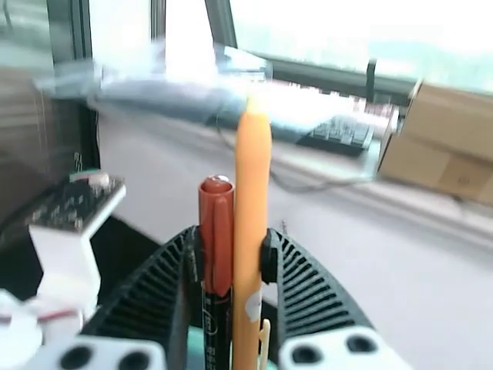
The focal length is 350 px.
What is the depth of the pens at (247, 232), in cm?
13.1
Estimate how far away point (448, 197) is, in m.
0.393
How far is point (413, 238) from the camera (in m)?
0.420
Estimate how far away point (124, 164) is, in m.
0.694
